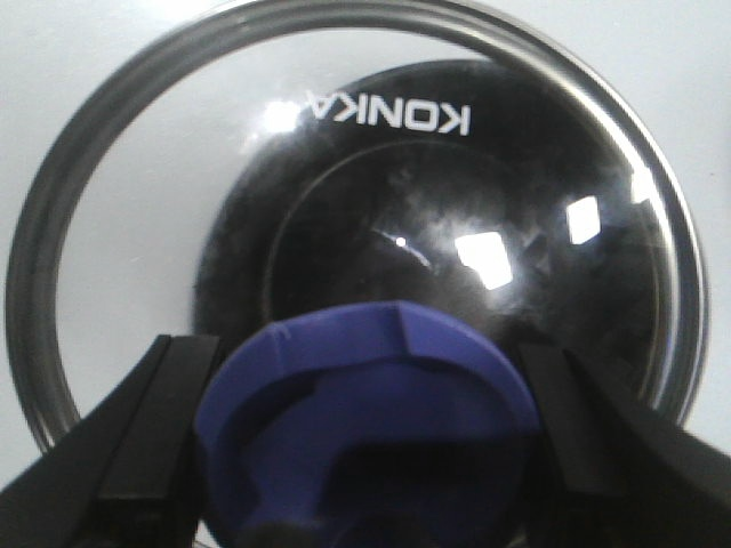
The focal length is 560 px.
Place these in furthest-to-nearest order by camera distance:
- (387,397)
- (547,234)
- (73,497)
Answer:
(547,234), (387,397), (73,497)

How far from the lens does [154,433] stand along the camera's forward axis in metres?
0.080

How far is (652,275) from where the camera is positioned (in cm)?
18.7

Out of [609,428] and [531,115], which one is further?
[531,115]

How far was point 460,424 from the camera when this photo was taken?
0.287 ft

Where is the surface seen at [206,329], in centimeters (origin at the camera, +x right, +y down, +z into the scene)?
(-5.8, 2.9, 20.4)

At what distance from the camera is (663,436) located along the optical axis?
3.03 inches

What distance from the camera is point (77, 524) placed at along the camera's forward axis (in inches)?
2.50

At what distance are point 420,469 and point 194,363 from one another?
0.136 ft

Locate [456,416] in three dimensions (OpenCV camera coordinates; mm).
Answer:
(14, 26, 87)

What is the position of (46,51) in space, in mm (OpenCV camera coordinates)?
(-153, -94, 270)

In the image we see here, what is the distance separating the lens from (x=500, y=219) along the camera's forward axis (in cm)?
18.8

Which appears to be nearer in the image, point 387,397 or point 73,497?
point 73,497

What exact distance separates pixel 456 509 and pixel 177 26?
0.258 metres

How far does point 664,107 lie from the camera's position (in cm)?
27.9

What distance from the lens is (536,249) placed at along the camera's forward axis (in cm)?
18.8

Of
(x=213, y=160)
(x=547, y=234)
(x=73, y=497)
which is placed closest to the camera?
(x=73, y=497)

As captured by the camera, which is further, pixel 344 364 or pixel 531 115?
pixel 531 115

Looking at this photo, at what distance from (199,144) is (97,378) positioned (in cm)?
12.4

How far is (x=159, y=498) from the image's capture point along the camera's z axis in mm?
71

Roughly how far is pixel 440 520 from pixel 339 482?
0.055ft

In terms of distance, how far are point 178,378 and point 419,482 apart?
0.042 metres
